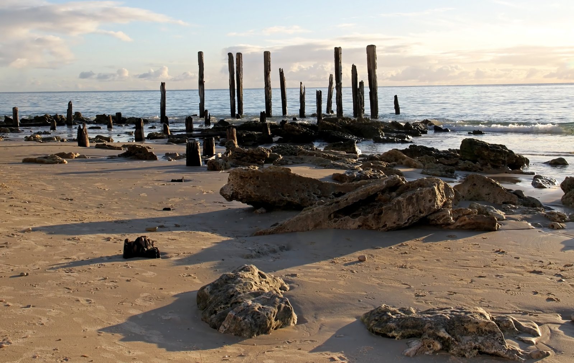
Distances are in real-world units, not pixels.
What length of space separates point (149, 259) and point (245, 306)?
162 centimetres

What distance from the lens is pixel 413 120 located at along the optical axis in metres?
32.1

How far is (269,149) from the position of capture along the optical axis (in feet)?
44.4

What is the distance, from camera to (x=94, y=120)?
3562 centimetres

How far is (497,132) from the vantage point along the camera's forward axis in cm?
2661

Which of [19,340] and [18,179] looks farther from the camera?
[18,179]

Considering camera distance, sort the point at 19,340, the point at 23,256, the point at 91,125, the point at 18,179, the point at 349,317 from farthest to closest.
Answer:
the point at 91,125 → the point at 18,179 → the point at 23,256 → the point at 349,317 → the point at 19,340

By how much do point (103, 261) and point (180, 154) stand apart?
10.4m

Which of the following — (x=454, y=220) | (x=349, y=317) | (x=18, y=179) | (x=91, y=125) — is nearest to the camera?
(x=349, y=317)

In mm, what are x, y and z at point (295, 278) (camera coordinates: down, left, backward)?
(791, -74, -4281)

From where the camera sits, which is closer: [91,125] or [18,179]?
[18,179]

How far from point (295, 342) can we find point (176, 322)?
0.78m

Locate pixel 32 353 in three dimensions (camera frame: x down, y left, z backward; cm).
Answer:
(89, 132, -271)

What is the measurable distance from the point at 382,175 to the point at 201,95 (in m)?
25.2

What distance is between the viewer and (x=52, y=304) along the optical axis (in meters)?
3.40

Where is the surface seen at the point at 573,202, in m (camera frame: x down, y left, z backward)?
(0.32, -4.35, -7.93)

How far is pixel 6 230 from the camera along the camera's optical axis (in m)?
5.23

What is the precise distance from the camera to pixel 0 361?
2598mm

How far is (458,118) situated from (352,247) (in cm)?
3101

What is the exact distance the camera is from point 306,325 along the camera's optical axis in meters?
3.39

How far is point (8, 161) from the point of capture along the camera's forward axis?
12133 mm

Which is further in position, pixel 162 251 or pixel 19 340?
pixel 162 251

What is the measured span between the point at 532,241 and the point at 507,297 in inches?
77.4
